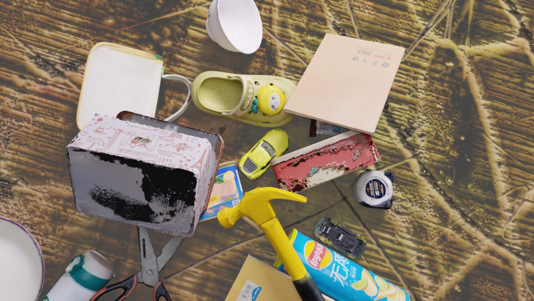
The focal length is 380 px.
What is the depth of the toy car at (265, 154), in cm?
66.8
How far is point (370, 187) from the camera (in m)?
0.646
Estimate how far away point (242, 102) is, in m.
0.609
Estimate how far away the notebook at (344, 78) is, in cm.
64.5
